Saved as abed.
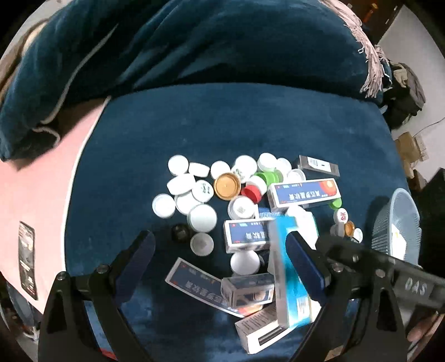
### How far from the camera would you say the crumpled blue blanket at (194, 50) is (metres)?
0.268 m.

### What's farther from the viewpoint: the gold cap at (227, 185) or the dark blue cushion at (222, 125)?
The dark blue cushion.

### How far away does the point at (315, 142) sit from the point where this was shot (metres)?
0.330 m.

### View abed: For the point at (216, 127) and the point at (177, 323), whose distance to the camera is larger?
The point at (216, 127).

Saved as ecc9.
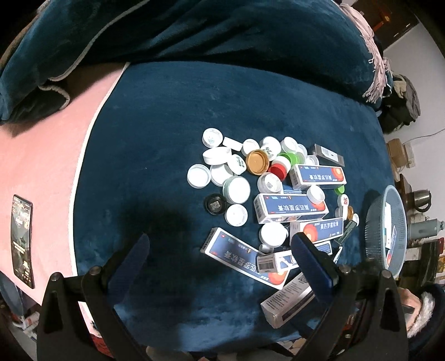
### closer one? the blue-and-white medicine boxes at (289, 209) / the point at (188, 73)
The blue-and-white medicine boxes at (289, 209).

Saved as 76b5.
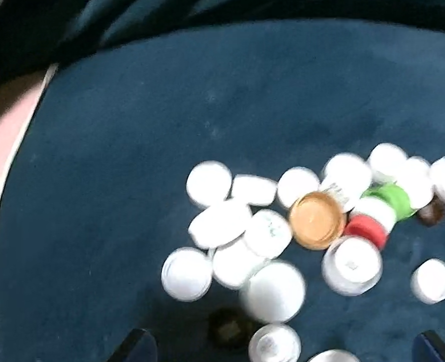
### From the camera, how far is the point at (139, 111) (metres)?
0.277 m.

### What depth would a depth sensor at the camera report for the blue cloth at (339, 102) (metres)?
0.275 m.

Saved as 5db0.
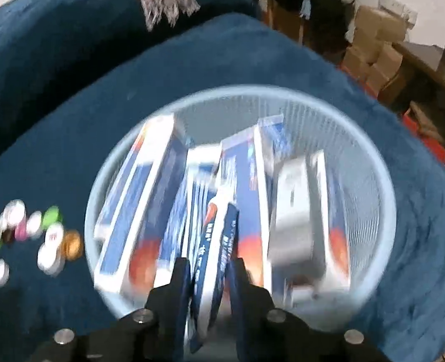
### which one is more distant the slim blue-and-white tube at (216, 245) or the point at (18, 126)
The point at (18, 126).

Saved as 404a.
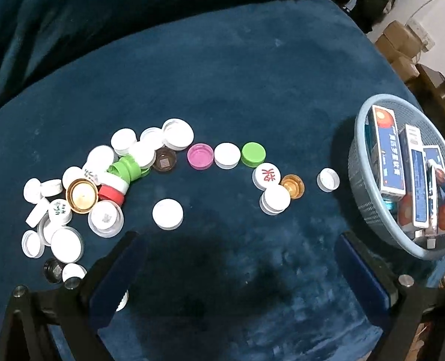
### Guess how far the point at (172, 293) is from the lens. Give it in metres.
0.212 m.

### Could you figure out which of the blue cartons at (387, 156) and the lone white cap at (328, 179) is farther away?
The lone white cap.

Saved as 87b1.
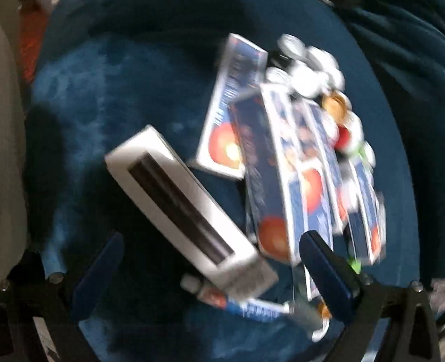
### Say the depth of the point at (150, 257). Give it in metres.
0.139 m.

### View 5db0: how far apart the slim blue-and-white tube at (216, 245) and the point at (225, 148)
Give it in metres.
0.085 m.

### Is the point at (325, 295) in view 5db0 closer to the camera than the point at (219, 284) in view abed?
Yes.

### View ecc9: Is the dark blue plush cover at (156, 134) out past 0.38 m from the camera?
No.

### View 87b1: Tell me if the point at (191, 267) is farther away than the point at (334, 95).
No.

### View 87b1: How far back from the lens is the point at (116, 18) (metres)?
0.144 m.

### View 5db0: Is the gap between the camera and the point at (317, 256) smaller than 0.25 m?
Yes.

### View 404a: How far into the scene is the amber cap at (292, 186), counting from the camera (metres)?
0.264 m.

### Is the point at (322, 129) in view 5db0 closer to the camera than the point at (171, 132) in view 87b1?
No.

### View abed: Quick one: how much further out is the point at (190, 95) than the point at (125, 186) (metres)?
0.088 m.

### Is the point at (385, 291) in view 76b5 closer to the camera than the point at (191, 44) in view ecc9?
Yes.

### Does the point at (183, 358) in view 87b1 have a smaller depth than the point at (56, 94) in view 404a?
Yes.

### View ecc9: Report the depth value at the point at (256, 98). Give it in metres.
0.323 m.

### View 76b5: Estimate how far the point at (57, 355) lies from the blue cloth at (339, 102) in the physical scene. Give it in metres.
0.321 m.

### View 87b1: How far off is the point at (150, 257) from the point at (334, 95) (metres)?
0.259 m.

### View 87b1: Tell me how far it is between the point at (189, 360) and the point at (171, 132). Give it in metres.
0.196 m.

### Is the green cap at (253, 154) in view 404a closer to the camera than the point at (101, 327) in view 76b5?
No.

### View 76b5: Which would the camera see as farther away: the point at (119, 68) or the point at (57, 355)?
The point at (119, 68).

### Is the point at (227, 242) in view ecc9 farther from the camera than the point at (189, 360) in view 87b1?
Yes.

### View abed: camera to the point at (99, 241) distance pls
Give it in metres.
0.203 m.

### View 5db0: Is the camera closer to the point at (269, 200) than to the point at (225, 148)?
Yes.

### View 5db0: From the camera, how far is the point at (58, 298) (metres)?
0.224 m.

